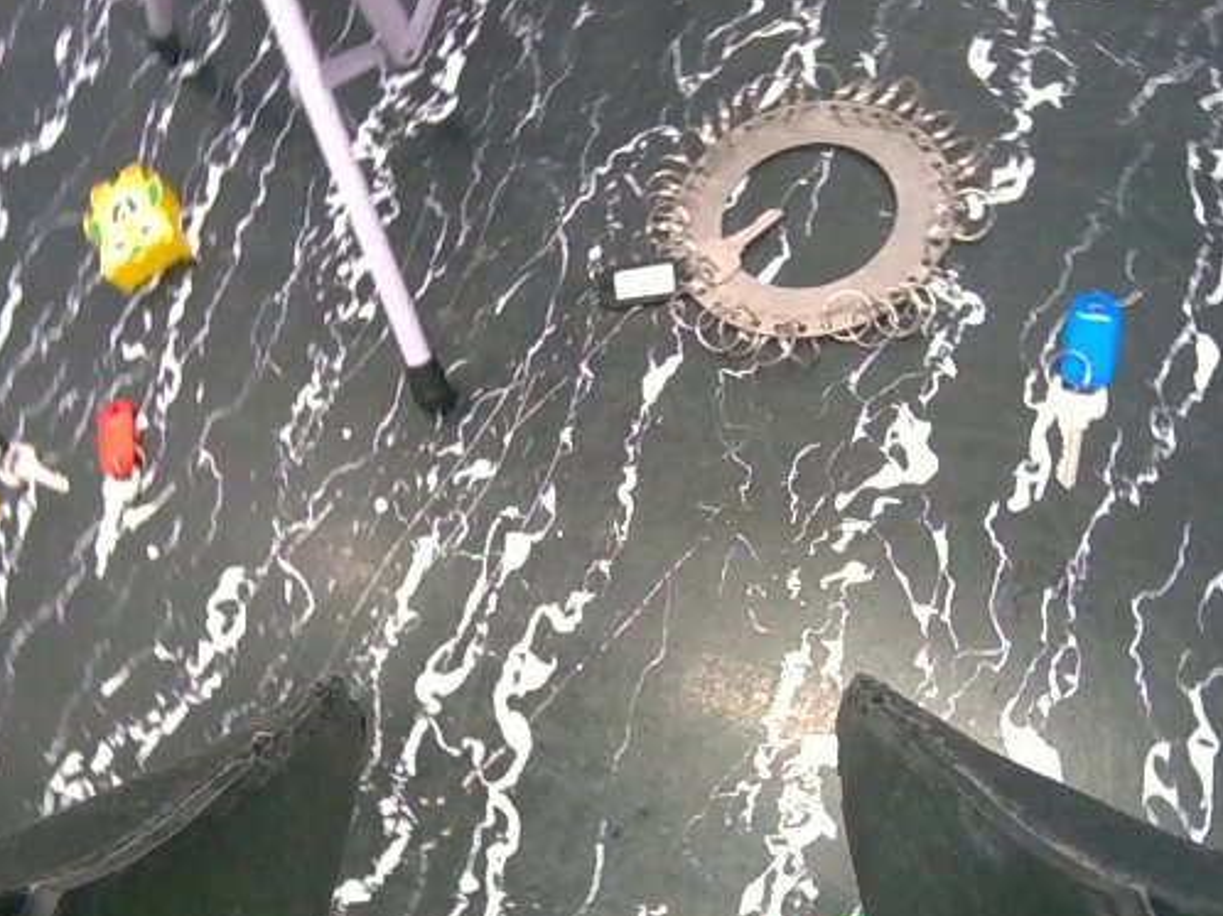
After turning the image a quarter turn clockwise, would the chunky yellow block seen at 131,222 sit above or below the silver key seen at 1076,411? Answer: Above.
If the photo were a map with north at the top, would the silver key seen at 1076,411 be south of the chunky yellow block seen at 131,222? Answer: Yes.
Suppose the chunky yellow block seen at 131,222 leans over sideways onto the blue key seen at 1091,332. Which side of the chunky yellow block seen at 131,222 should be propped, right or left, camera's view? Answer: Right.
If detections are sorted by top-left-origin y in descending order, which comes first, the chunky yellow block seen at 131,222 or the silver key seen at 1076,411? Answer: The silver key.
